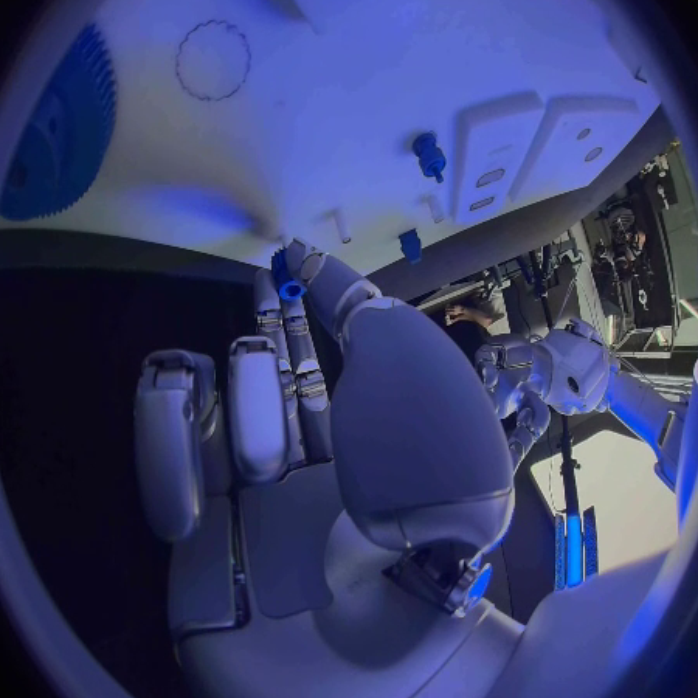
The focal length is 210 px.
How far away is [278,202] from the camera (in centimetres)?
10.1

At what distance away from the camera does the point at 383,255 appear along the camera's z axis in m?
0.228

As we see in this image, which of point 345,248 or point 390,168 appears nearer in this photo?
point 390,168

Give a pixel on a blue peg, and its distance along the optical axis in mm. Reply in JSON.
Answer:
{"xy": [431, 154], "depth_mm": 84}

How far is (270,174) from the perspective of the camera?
8.1cm

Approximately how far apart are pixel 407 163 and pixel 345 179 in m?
0.038

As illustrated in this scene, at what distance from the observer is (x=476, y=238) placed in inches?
10.18

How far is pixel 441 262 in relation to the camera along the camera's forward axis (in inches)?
13.29

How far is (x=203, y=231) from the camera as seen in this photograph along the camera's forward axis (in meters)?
0.094

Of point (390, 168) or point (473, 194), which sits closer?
point (390, 168)

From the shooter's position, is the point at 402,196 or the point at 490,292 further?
the point at 490,292

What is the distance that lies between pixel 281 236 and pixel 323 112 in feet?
0.267

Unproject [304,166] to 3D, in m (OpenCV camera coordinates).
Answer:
(-0.021, -0.071, 0.085)

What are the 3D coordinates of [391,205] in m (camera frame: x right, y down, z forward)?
(0.032, -0.086, 0.140)

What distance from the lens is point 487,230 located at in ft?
0.785

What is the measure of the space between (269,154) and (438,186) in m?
0.120

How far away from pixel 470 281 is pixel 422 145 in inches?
60.70

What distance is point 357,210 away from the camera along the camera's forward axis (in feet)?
0.439
